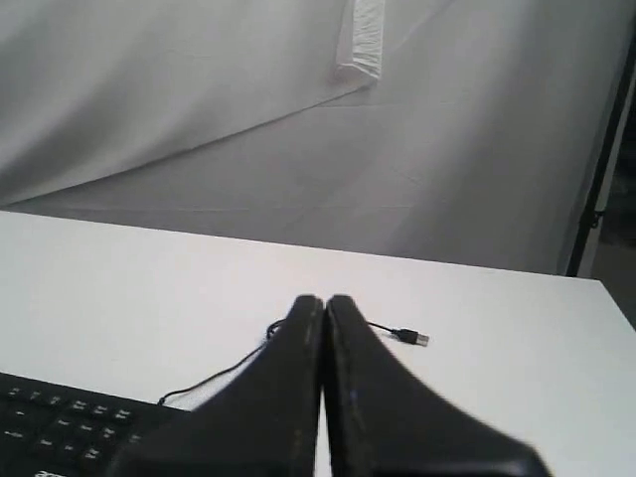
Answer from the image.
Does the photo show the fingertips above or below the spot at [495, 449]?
above
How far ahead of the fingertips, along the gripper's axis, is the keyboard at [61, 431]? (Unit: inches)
7.0
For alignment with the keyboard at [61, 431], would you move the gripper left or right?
left
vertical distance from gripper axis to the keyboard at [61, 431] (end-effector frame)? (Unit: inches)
7.6 down
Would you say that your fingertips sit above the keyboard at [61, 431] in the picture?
yes
